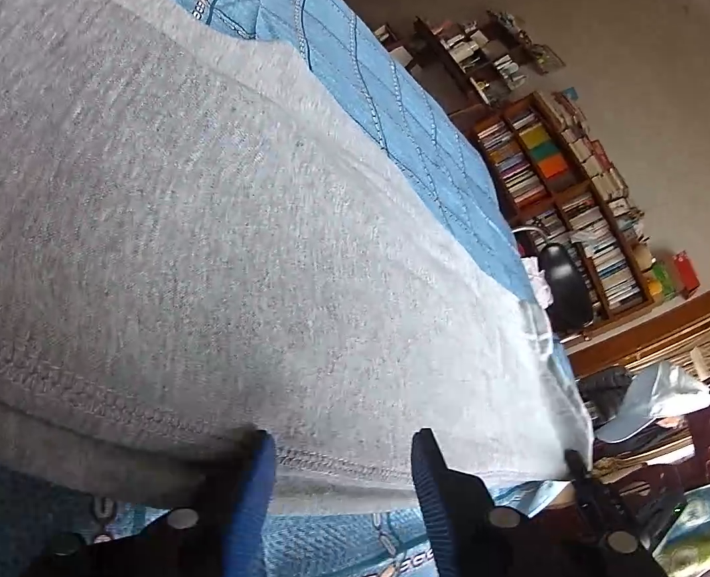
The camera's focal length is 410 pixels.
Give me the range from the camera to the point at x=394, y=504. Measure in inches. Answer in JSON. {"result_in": 7.1}
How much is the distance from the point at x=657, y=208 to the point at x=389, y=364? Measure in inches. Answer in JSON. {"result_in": 103.7}
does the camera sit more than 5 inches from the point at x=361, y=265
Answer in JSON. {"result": true}
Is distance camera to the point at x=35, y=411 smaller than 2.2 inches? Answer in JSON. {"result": false}
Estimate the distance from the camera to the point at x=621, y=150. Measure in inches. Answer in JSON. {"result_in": 86.5}
